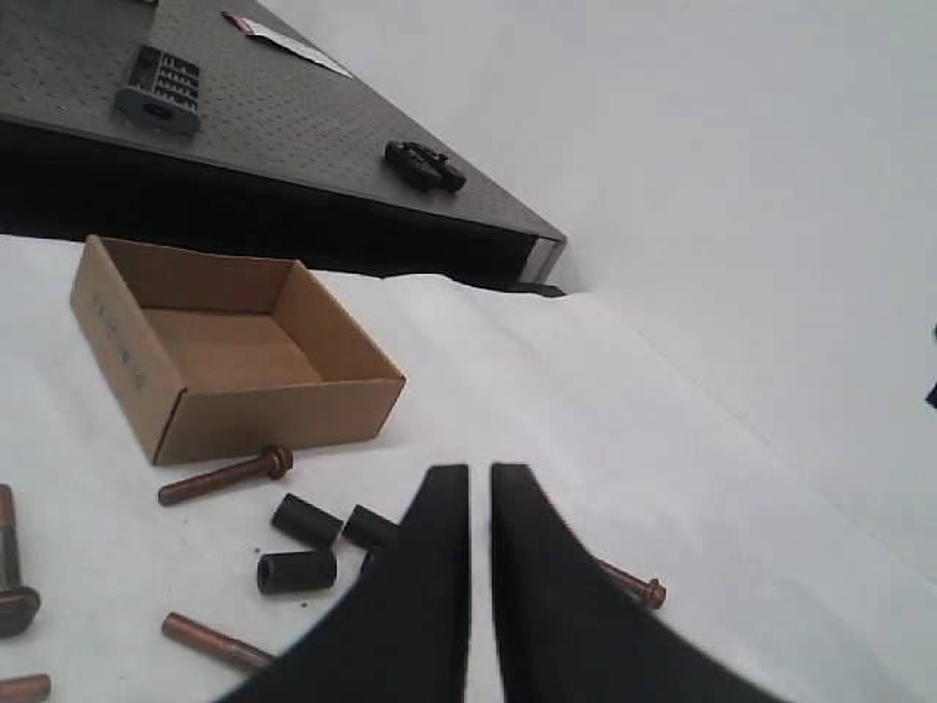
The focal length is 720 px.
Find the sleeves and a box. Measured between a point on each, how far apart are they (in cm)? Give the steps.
Sleeves: pixel (305, 519), depth ≈ 36.6 cm
Box: pixel (163, 425), depth ≈ 36.1 cm
Difference across the image ≈ 8.4 cm
Depth difference = 36.6 - 36.1 = 0.5 cm
Distance = √(difference across the image² + depth difference²) = √(8.4² + 0.5²) = 8.4 cm
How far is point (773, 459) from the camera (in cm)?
79.6
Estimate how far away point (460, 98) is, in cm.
115.7
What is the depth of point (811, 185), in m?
0.786
